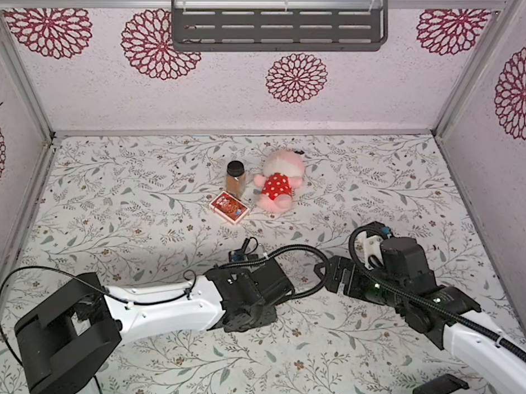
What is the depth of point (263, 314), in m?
0.761
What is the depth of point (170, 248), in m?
0.992
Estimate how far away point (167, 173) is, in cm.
114.3
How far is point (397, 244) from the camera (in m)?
0.663
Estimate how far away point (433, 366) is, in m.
0.824
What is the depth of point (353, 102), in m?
1.217
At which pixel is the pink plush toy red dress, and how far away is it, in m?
(283, 171), 1.066 m
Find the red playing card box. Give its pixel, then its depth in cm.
(233, 210), 104.6 cm
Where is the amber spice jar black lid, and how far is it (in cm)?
(235, 175), 102.6 cm
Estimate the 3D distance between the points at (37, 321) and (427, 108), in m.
1.169
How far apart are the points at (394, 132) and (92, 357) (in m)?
1.110
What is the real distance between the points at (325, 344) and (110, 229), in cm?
56.4
